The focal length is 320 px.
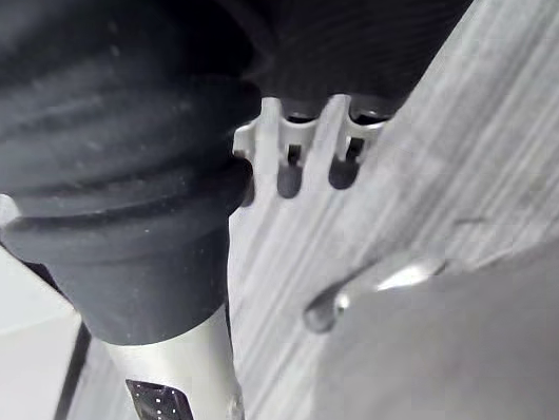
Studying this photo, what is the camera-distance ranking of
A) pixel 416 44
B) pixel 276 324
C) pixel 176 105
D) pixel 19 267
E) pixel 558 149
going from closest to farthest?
pixel 176 105 < pixel 416 44 < pixel 558 149 < pixel 276 324 < pixel 19 267

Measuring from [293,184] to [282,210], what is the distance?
15.59 inches

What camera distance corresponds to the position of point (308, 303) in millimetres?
550

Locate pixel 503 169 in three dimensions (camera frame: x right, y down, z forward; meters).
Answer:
(0.307, -0.054, 0.455)

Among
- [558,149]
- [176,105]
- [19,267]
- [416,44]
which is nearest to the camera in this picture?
[176,105]

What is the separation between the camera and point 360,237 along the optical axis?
518mm

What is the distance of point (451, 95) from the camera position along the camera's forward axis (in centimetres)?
48.0

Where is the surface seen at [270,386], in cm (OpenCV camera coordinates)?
(-1.6, 33.5, 58.0)

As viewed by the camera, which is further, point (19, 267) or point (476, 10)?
point (19, 267)

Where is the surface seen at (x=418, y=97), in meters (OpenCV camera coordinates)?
(0.205, -0.165, 0.497)

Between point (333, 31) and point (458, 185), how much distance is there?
47.6 centimetres

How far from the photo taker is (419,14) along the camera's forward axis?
0.254 ft

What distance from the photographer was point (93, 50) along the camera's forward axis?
0.04 m

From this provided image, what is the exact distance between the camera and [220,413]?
0.06 m

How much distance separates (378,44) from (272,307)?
55.0 centimetres

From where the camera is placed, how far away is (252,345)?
594 mm

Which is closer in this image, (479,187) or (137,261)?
(137,261)

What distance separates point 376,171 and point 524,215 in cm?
20.5

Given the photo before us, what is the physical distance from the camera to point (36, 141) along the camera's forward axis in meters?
0.04

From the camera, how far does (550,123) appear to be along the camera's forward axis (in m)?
0.44

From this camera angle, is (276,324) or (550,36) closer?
(550,36)

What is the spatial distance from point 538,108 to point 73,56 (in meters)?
0.56

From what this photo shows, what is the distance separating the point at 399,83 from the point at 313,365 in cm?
55.4
